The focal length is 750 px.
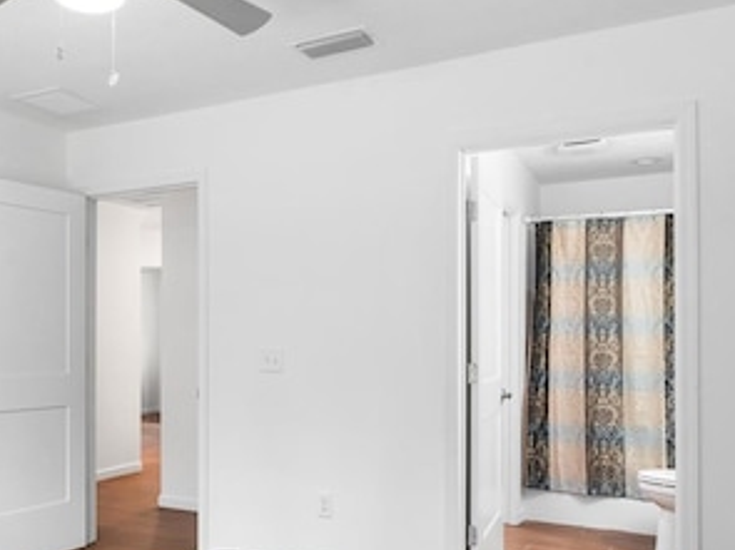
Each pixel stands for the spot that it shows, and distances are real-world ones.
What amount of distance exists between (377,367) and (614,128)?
136cm

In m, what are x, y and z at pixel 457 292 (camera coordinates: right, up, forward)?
(0.37, -0.09, 3.37)

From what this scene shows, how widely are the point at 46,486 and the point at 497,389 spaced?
2.51m

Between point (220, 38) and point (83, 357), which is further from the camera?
point (83, 357)

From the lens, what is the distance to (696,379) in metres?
2.98

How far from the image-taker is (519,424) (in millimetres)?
5114

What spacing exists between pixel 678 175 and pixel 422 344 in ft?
3.85

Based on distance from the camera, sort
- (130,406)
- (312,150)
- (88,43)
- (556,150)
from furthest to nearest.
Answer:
(130,406)
(556,150)
(312,150)
(88,43)

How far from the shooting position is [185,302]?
5.45 metres

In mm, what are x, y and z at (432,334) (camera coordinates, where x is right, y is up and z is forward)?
(268, -274, 3385)

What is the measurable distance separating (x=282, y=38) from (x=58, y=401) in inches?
89.6

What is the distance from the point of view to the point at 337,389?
3532 mm

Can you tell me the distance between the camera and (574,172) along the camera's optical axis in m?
5.43

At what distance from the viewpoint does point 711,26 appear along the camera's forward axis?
123 inches

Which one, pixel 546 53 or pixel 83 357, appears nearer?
pixel 546 53

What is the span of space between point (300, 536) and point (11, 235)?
2.14 m

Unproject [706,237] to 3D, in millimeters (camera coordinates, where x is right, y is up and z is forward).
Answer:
(1220, 118, 3020)

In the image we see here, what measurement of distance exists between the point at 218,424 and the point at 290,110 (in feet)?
5.26

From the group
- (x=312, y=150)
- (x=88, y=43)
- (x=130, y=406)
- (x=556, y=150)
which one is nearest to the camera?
(x=88, y=43)

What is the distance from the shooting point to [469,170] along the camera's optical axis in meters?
3.55

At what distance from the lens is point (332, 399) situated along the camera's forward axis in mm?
3537

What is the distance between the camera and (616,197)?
5666 millimetres

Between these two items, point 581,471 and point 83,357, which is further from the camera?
point 581,471
